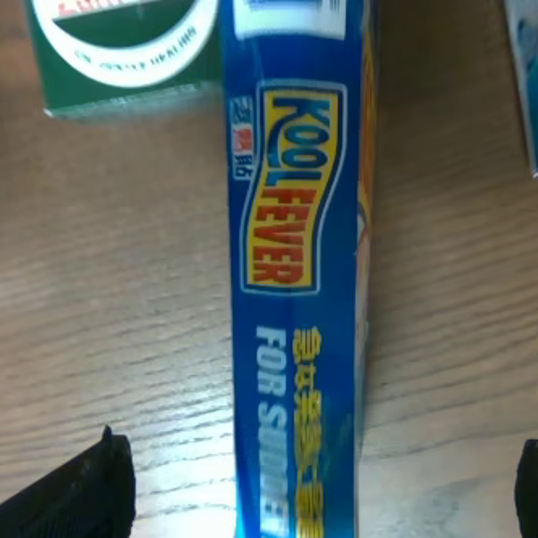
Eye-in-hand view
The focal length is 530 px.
What planar nudge makes the fingers point straight at the small green box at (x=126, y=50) (millimeters)? Answer: 60 mm to the left and 71 mm up should do it.
